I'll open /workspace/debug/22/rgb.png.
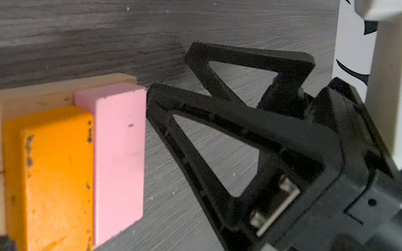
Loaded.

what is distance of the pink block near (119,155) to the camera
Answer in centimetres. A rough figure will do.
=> Approx. 14 cm
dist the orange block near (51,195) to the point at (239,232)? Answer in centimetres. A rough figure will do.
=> Approx. 8 cm
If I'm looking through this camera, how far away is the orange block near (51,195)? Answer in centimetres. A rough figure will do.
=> Approx. 12 cm
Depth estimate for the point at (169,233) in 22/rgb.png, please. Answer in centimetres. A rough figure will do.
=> Approx. 24 cm
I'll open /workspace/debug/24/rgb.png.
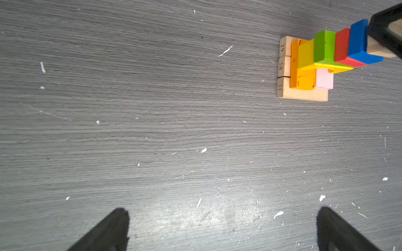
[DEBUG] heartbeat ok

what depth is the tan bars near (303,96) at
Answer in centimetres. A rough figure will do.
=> Approx. 25 cm
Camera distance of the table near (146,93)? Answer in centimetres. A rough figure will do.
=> Approx. 22 cm
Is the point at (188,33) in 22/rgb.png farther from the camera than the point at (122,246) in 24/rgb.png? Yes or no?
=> Yes
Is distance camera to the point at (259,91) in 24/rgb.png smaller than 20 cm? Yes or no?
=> No
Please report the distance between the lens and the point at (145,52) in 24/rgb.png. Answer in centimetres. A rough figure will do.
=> Approx. 22 cm
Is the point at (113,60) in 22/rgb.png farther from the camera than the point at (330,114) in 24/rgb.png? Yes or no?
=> No
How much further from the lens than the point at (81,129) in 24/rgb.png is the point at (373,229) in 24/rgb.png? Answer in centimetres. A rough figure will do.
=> Approx. 10 cm
